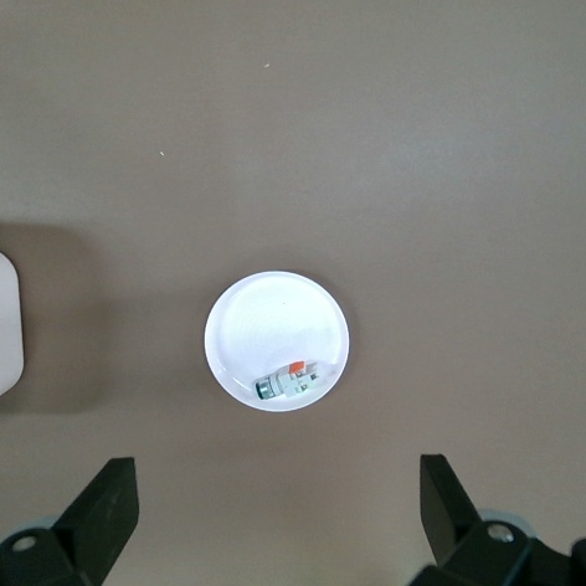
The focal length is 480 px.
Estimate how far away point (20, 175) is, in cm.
60.8
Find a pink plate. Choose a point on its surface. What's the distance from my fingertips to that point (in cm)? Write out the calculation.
Where the fingertips would meet: pixel (278, 464), depth ≈ 16.4 cm
Pink plate: pixel (270, 319), depth ≈ 62.3 cm
Forward = object depth - fingertip depth = 62.3 - 16.4 = 45.9 cm
Right of the fingertips ≈ -4.2 cm
Down from the fingertips ≈ -2.1 cm
Total distance = √(forward² + right² + down²) = √(45.9² + (-4.2)² + (-2.1)²) = 46.1 cm
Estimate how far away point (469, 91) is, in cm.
57.6
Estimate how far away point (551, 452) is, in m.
0.646
